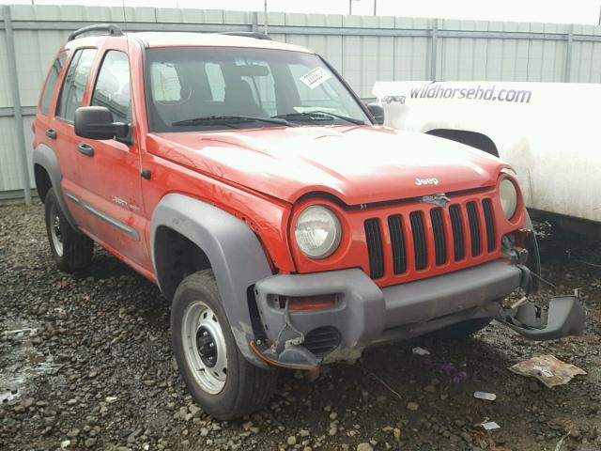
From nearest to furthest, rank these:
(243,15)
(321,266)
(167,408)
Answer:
(321,266), (167,408), (243,15)

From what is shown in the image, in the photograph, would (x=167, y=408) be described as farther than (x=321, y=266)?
Yes

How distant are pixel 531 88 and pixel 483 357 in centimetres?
247

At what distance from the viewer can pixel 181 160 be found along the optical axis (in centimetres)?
323

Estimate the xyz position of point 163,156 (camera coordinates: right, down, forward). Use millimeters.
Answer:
(-763, -385, 3373)

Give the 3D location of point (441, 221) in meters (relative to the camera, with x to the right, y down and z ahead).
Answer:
(0.69, -0.02, 2.93)

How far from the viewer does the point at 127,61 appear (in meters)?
3.93

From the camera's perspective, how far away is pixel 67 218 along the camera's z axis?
16.4ft

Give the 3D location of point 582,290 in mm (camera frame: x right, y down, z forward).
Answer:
(2309, 534, 4941)

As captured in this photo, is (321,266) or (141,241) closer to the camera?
(321,266)

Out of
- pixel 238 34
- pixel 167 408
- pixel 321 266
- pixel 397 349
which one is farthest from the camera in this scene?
pixel 238 34

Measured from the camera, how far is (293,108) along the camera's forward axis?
4.04 metres

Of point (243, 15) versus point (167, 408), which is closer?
point (167, 408)

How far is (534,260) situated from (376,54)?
758 centimetres

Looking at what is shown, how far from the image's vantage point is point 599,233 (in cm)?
461

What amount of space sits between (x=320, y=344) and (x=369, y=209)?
25.3 inches

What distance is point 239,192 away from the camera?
2.81 m

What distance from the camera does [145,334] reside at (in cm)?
421

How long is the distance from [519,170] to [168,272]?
307 cm

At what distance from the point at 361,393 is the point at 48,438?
1.63 meters

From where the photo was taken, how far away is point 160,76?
3.75 m

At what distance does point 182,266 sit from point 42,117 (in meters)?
2.66

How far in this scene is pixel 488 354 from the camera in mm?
3832
